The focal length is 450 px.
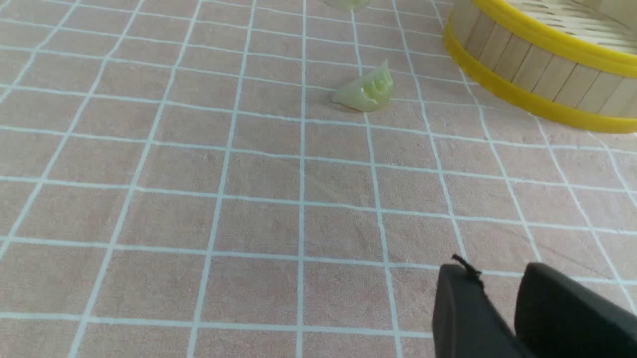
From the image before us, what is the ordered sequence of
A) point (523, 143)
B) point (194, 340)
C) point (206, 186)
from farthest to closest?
point (523, 143), point (206, 186), point (194, 340)

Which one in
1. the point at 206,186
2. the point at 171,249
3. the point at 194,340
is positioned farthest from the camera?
the point at 206,186

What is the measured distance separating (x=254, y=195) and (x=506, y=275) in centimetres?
15.2

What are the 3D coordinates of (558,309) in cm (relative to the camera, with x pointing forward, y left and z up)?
(9.5, -5.0, -2.6)

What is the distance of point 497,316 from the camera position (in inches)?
3.62

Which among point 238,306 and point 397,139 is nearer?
point 238,306

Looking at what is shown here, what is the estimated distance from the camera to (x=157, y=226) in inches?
9.40

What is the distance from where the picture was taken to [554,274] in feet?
0.350

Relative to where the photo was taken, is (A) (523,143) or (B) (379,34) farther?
(B) (379,34)

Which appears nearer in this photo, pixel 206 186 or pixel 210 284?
pixel 210 284

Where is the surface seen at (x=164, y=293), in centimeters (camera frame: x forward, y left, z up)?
(21.5, 7.5, -5.2)

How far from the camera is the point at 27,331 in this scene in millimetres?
192

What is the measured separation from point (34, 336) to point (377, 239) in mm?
171

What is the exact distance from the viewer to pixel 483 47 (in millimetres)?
383

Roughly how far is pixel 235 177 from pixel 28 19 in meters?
0.229

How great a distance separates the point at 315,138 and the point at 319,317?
0.132 metres

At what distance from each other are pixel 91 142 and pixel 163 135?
0.041 meters

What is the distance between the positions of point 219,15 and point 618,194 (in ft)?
1.152

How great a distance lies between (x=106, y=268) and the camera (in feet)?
0.716

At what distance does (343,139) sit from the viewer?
0.313m

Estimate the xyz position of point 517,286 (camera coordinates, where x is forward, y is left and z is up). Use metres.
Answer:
(0.112, -0.048, -0.025)

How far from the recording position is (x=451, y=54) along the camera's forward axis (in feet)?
1.375

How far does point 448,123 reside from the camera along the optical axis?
346 millimetres
